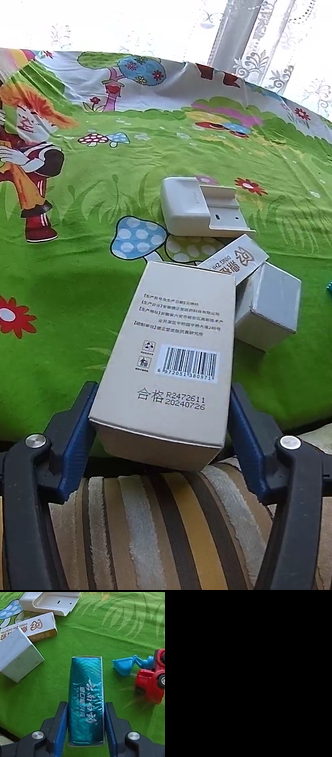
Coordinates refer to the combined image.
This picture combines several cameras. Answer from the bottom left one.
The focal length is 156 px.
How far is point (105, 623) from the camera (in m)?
0.205
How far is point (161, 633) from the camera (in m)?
0.193
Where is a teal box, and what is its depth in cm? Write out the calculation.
Position in the image: (86, 696)
Edges: (68, 701), (104, 701)
Size in pixels = 104 - 68 = 36 px
True size: about 2.6 cm
Depth = focal length * true size / size in pixels = 156 * 2.6 / 36 = 11.3 cm
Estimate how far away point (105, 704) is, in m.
0.110
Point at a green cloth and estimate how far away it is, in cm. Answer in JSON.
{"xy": [160, 622], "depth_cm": 20.1}
